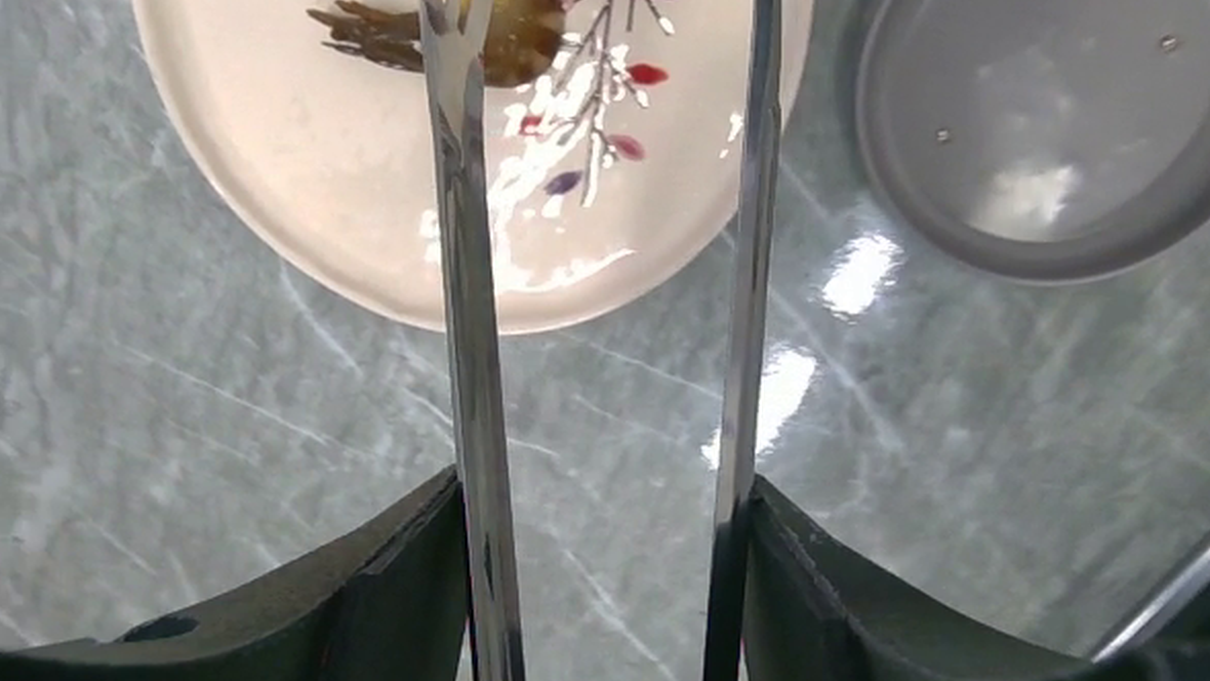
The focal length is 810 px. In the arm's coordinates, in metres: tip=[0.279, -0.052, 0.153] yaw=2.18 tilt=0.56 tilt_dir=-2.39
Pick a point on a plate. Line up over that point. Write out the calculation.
Plate: at (310, 136)
Going straight down, the gripper lands at: (664, 312)
Offset right in the picture ≈ -0.118 m
Offset up in the picture ≈ 0.059 m
Picture right, in the arm's axes = (cos(yaw), sin(yaw)) = (cos(2.18), sin(2.18)) = (-0.572, 0.820)
Picture up, in the arm's axes = (-sin(yaw), cos(yaw)) = (-0.820, -0.572)
Move = offset right × picture right + offset up × picture up = -0.118 × (-0.572, 0.820) + 0.059 × (-0.820, -0.572) = (0.019, -0.131) m
Target = tip + move = (0.279, -0.052) + (0.019, -0.131) = (0.298, -0.183) m
Length of the move = √(0.019² + (-0.131)²) = 0.132 m
Lined up to begin with (within 0.02 m)? 0.132 ≥ 0.02, so no
